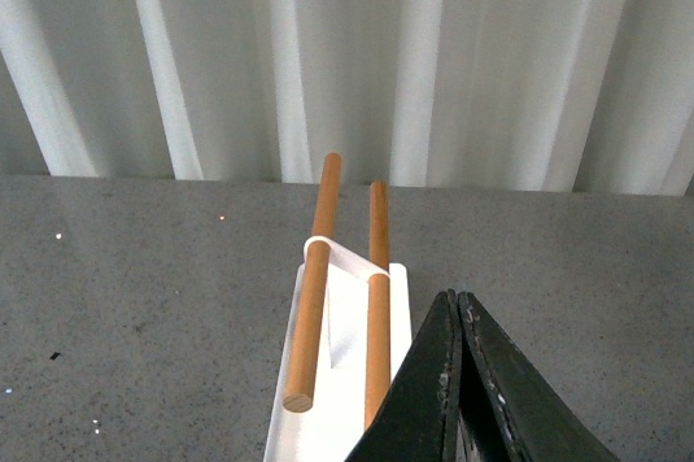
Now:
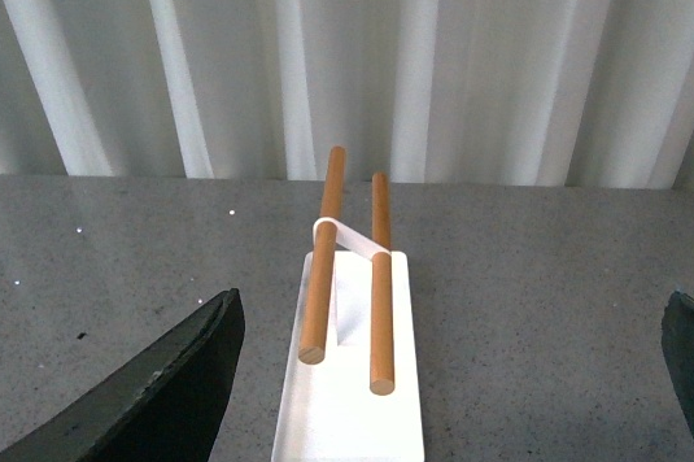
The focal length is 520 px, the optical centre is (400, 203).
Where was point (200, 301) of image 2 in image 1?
[184, 317]
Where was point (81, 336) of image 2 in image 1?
[54, 356]
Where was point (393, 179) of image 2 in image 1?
[393, 183]
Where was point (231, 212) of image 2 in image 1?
[221, 217]
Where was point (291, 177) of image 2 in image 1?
[285, 179]
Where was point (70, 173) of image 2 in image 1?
[52, 173]
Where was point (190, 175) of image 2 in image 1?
[178, 177]
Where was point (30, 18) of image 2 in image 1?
[4, 9]
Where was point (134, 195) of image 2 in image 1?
[119, 198]
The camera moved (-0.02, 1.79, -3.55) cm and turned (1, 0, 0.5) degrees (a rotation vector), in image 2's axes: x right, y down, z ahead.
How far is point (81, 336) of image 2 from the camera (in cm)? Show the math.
Same point in image 1: (54, 356)
Lens distortion: small
With the camera's turn undone = (54, 356) rotated by (-1, 0, -0.5) degrees = (54, 369)
Parallax in y = 369 - 336 = 33 px
Pixels from centre = 369 - 203 = 166 px
Depth = (focal length * move down - pixels from centre * move ahead) / parallax = (520 * 1.79 - 166 * (-3.55)) / 33 = (930.8 - (-589.3)) / 33 = 1520.1 / 33 = 46.1 cm
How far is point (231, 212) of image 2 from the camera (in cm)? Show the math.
Same point in image 1: (221, 217)
Lens distortion: small
With the camera's turn undone = (221, 217) rotated by (-1, 0, -0.5) degrees = (221, 228)
Parallax in y = 228 - 212 = 16 px
Pixels from centre = 228 - 203 = 25 px
Depth = (focal length * move down - pixels from centre * move ahead) / parallax = (520 * 1.79 - 25 * (-3.55)) / 16 = (930.8 - (-88.75)) / 16 = 1019.55 / 16 = 63.7 cm
